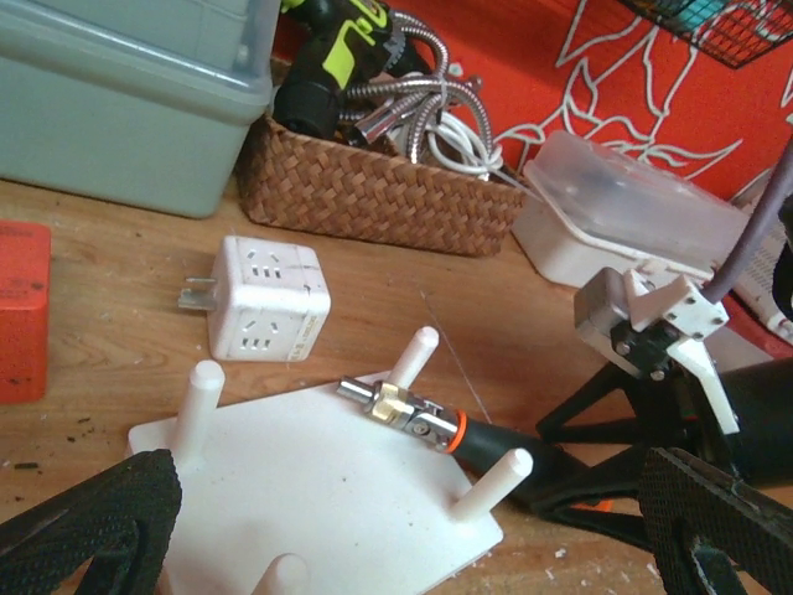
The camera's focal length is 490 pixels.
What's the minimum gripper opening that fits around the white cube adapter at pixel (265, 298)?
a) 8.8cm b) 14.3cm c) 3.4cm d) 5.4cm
a
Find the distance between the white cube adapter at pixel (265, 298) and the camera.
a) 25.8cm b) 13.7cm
a
